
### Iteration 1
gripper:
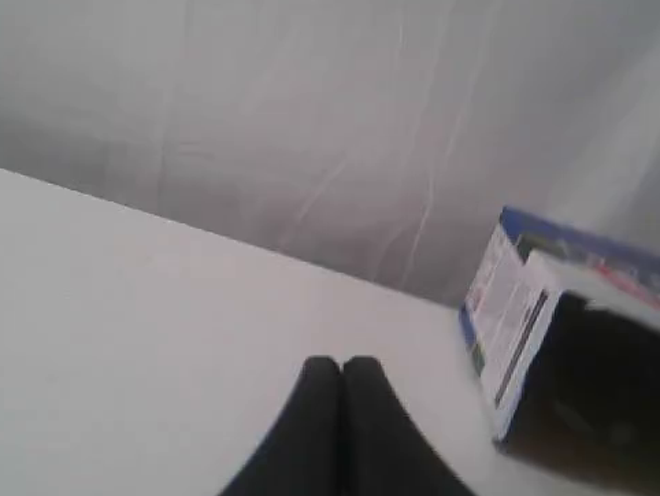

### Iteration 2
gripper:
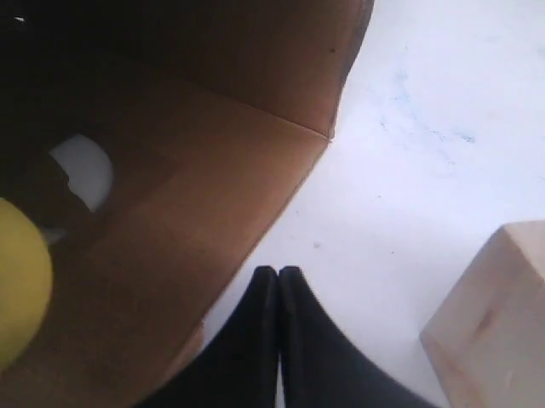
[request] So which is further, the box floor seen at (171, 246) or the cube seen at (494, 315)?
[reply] That would be the box floor.
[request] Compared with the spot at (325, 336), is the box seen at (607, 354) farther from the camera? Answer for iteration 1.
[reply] No.
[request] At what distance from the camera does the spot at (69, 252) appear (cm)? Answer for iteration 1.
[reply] It's about 58.9 cm away.
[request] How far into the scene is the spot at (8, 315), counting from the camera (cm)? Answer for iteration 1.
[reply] Estimated at 47.8 cm.
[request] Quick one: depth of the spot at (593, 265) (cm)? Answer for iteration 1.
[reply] It's roughly 56.5 cm from the lens.
